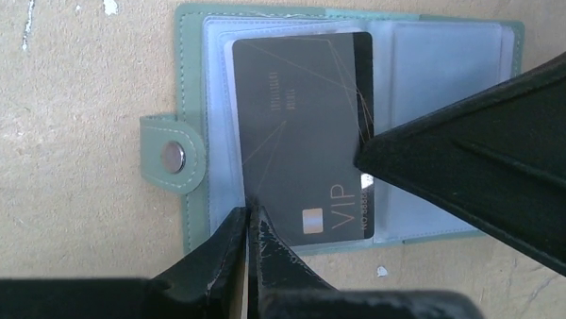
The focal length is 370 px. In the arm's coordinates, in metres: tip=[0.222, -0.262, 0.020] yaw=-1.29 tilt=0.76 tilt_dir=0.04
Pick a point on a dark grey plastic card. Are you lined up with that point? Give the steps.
Dark grey plastic card: pixel (297, 131)
Spot straight below the gripper: (244, 209)
Error right in the image ~ 0.020 m
Error up in the image ~ 0.033 m
Image right, in the arm's axes = (cos(yaw), sin(yaw)) = (cos(-1.29), sin(-1.29)) = (0.277, -0.961)
Image up, in the arm's axes = (-sin(yaw), cos(yaw)) = (0.961, 0.277)
Move = error right * image right + error up * image up = 0.020 * (0.277, -0.961) + 0.033 * (0.961, 0.277) = (0.037, -0.010) m
Goal = tip + move = (0.222, -0.262) + (0.037, -0.010) = (0.259, -0.272) m
Distance to move = sqrt(0.037**2 + (-0.010)**2) = 0.038 m
Lined up (within 0.02 m)? 0.038 >= 0.02, so no
